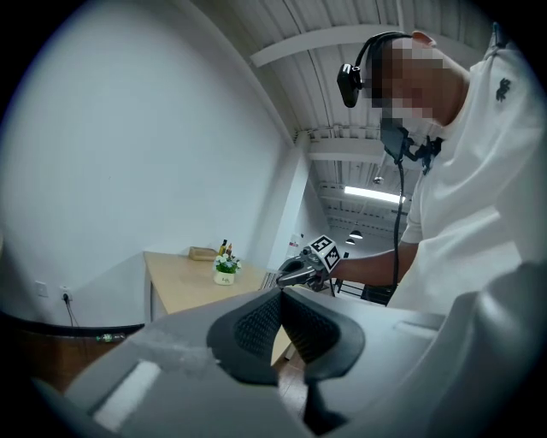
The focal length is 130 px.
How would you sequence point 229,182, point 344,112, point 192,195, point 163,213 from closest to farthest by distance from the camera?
point 163,213 < point 192,195 < point 229,182 < point 344,112

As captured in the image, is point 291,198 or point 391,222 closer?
point 291,198

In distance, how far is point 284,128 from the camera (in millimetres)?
1567

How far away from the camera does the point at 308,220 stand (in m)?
3.454

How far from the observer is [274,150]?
1.655m

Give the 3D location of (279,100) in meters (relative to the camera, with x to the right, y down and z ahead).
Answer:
(0.059, -1.539, 1.308)

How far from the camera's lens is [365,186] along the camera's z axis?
2768 mm

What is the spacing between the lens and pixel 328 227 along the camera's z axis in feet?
17.165

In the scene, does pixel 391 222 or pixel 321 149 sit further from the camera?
pixel 391 222

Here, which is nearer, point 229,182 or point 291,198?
point 229,182

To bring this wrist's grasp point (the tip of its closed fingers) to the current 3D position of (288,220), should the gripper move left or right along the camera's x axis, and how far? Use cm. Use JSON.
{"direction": "right", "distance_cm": 18.8}

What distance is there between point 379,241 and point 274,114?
5.212 meters

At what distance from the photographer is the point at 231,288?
0.703 metres

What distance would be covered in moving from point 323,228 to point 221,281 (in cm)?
479.9

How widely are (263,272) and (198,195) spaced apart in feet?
3.116

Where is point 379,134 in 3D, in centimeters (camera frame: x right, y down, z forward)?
(155.2, -128.3, 141.3)

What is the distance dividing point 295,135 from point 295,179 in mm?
782

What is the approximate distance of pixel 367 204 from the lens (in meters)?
3.079

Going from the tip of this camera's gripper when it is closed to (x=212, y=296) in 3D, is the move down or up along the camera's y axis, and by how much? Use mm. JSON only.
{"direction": "down", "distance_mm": 324}

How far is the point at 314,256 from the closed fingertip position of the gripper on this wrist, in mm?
286

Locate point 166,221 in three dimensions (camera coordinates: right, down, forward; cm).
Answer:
(-80.1, 0.6, 78.6)

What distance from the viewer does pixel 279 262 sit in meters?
1.912

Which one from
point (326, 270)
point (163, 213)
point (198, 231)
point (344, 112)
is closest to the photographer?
point (326, 270)

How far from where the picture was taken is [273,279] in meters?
0.337

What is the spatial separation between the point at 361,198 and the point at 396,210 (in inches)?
41.74

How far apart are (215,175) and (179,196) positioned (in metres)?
0.363

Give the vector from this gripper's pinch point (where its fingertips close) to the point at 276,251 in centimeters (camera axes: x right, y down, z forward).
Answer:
(0.9, 38.2, 168.2)
